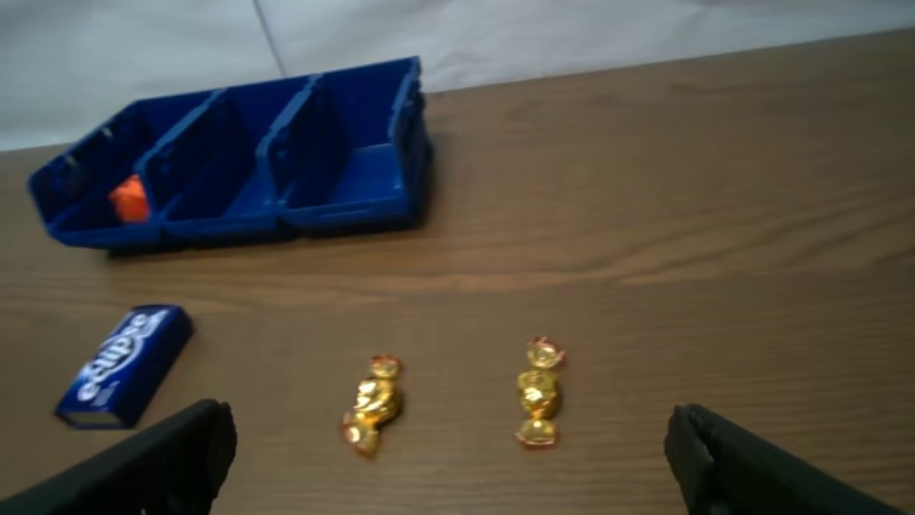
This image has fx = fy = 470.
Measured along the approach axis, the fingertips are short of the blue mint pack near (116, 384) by 12 cm.
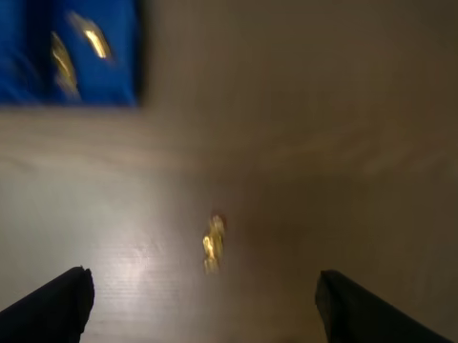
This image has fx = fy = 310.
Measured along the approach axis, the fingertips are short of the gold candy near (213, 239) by 20 cm.
